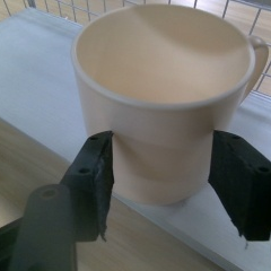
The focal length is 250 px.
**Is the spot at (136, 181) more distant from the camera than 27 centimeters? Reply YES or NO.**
NO

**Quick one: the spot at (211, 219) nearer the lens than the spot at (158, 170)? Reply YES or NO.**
NO

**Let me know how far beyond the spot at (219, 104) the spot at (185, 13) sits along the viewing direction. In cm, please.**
6.1 centimeters

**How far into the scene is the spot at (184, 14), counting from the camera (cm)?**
14.9 centimeters

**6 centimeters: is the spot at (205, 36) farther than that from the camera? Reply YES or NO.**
YES

